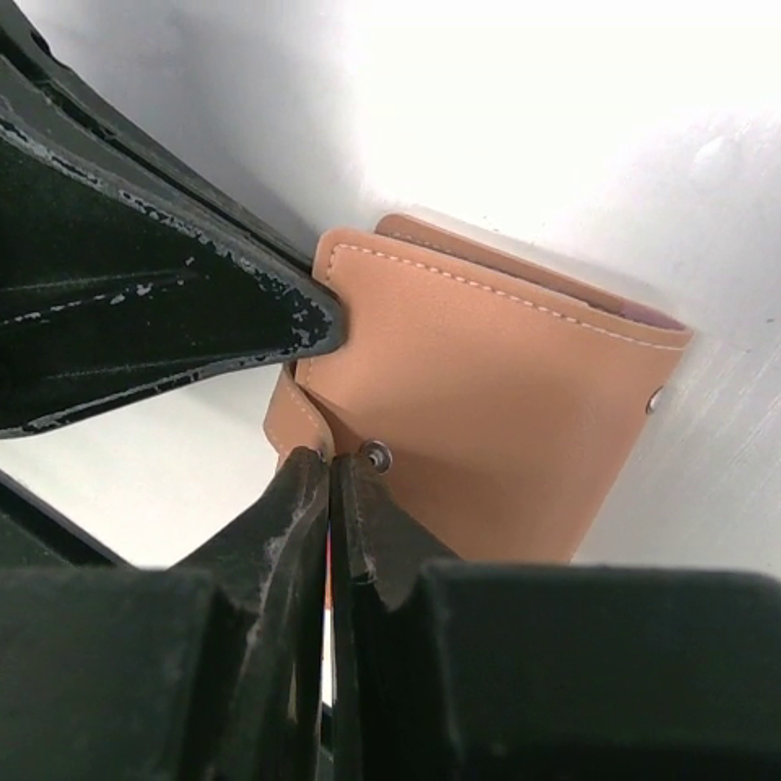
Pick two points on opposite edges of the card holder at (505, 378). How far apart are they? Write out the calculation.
Actual span ≈ 6.9 cm
Opposite edges: (338, 349), (626, 458)
Span in pixels = √((626 - 338)² + (458 - 349)²) = 308 px
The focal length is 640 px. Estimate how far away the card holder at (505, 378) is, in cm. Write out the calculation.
Distance from the camera = focal length · actual span / span in pixels = 640 · 6.9 / 308 = 14.3 cm
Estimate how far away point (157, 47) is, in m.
0.17
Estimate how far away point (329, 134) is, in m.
0.15
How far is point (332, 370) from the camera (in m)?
0.15
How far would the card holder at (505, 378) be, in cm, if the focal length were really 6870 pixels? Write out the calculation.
Distance from the camera = focal length · actual span / span in pixels = 6870 · 6.9 / 308 = 153.9 cm
